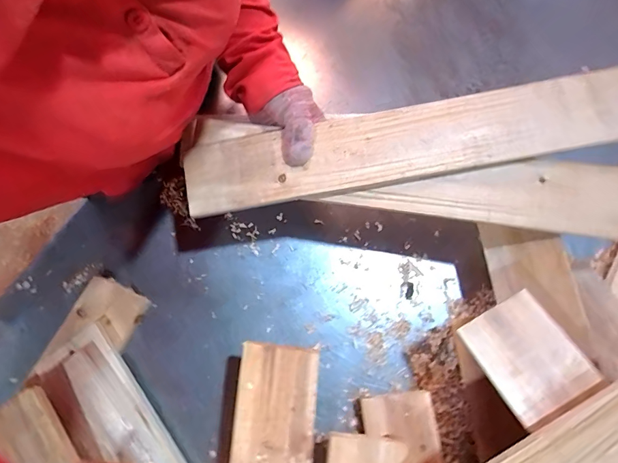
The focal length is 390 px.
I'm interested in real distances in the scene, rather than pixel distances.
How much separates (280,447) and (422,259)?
0.948 feet

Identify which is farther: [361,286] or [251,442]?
[361,286]

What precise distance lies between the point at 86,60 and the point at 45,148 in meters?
0.056

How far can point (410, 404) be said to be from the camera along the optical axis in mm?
458

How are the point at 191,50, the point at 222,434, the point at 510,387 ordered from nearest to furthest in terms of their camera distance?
the point at 191,50
the point at 510,387
the point at 222,434

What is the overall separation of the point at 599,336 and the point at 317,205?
0.360 meters

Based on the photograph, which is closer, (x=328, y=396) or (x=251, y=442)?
(x=251, y=442)

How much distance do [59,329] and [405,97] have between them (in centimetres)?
57.8

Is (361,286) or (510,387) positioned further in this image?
(361,286)

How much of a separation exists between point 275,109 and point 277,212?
16.2 centimetres

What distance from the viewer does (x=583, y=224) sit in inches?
15.99

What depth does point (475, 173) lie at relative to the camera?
427 millimetres

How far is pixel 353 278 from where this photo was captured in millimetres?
521

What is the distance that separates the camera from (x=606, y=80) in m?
0.406

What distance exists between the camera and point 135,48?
23.8cm

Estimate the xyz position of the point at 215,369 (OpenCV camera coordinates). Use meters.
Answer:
(-0.115, 0.169, 0.486)

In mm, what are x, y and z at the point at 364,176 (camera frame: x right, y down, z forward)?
(61, -61, 422)

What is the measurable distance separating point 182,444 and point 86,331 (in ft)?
0.573

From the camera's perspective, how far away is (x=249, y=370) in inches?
16.02

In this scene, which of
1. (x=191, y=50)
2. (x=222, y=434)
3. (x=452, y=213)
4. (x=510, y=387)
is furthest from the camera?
(x=222, y=434)

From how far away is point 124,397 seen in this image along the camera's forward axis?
444mm

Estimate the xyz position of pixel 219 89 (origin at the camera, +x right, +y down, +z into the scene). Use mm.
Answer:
(-137, -216, 574)

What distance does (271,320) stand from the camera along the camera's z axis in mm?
503
